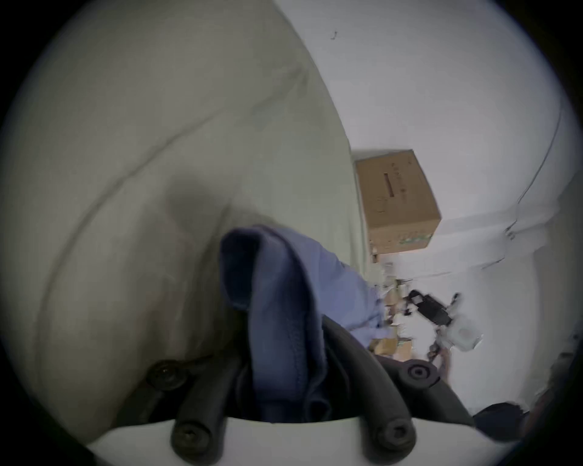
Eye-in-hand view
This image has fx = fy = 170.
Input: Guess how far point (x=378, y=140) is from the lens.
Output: Depth: 39.2 in.
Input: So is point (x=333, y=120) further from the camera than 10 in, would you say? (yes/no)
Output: Yes.
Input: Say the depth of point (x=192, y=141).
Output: The depth is 2.9 in.
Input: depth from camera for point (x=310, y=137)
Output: About 10.3 in from the camera.
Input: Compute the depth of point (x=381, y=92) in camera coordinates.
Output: Estimated at 26.6 in.
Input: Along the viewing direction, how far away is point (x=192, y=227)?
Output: Somewhere near 2.8 in.
